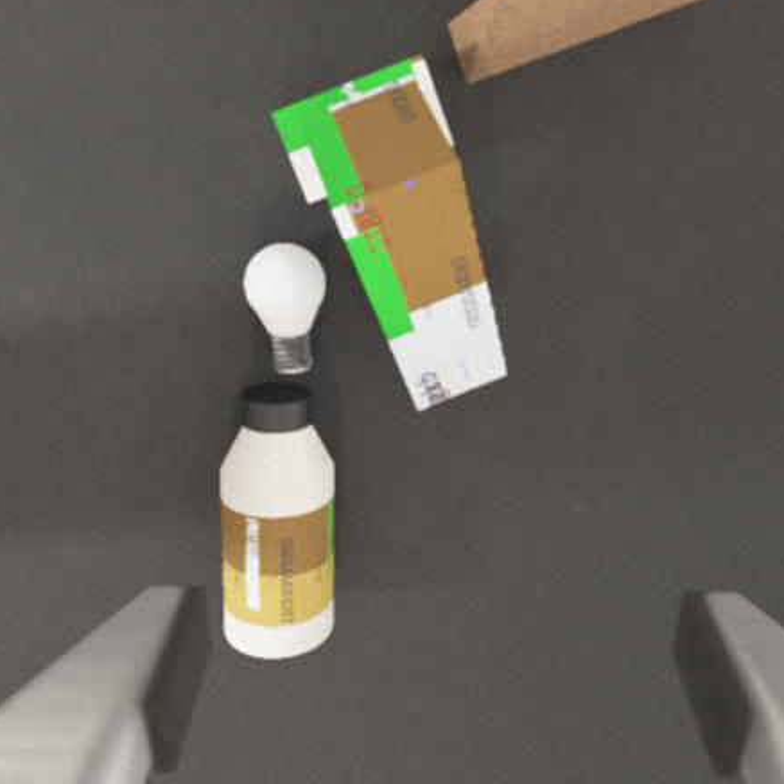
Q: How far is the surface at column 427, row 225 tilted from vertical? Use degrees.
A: 52°
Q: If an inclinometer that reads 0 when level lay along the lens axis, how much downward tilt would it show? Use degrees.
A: 71°
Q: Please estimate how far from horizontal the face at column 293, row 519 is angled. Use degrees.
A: 18°
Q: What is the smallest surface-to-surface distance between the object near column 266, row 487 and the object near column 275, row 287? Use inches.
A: 0.3 inches
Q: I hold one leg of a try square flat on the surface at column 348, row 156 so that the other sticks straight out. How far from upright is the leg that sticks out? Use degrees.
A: 52°
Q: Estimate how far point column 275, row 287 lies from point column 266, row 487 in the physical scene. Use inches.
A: 3.2 inches
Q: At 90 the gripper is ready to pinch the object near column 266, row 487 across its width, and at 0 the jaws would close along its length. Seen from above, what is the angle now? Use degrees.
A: 88°
